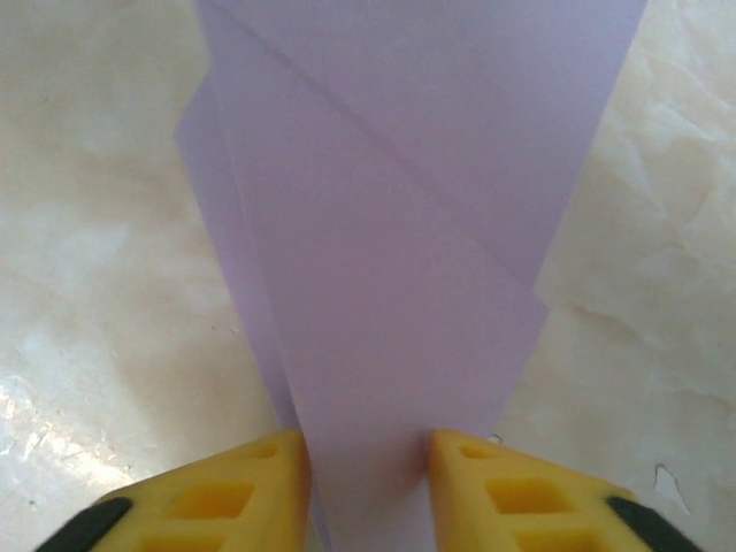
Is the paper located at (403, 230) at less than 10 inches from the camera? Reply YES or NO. YES
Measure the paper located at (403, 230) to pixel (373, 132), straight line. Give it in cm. About 2.6 centimeters.
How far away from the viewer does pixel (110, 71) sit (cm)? I'd say 10.7 centimeters.
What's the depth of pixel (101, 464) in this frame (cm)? Around 10.1 centimeters.
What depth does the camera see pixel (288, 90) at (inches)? Around 4.4 inches.
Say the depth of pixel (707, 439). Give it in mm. Depth: 127 millimeters.
